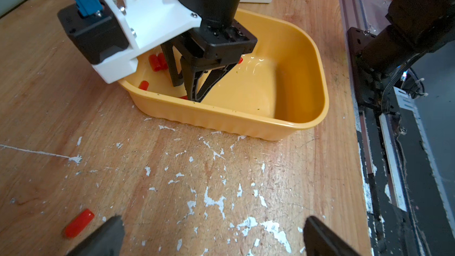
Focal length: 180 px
- Is the storage box at pixel x=228, y=125 still farther away than 4 inches along the line the tool tip is pointing?
- yes
- Is the storage box at pixel x=228, y=125 left or right of the robot hand? Tell me briefly.
- Right, that's it.
